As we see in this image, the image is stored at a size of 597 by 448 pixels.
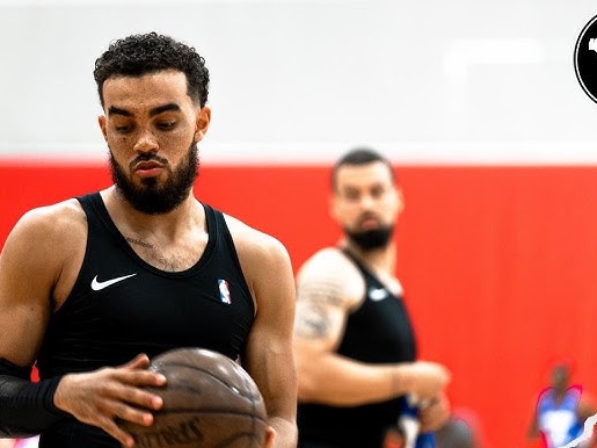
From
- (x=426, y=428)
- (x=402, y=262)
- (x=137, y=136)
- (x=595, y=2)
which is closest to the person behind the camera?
(x=137, y=136)

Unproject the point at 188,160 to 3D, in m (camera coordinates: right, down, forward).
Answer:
(-0.22, -0.12, 4.77)

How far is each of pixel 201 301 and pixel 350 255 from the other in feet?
15.3

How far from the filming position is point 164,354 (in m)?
4.12

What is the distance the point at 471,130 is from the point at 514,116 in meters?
0.39

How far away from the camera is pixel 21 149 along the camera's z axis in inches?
596

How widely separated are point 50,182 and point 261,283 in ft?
30.8

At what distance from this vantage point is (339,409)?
8813 millimetres

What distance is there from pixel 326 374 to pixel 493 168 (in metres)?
4.91

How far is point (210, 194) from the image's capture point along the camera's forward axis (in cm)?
1396

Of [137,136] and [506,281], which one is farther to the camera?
[506,281]

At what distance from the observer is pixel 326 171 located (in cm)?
1395

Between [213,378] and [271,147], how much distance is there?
33.6ft

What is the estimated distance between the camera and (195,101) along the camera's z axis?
4816 millimetres

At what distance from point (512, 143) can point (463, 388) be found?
1.40 metres

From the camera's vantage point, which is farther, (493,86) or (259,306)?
(493,86)

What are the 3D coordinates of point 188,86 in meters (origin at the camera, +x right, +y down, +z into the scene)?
(-0.21, -0.27, 4.76)

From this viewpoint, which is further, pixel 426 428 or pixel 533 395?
pixel 533 395

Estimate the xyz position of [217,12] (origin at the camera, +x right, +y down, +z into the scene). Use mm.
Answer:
(-469, -1223, 14109)

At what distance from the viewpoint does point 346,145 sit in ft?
46.6

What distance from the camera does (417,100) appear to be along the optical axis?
14040mm

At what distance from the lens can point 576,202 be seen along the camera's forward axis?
42.4 ft

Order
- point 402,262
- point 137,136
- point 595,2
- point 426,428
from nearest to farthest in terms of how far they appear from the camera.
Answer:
point 137,136 < point 426,428 < point 595,2 < point 402,262
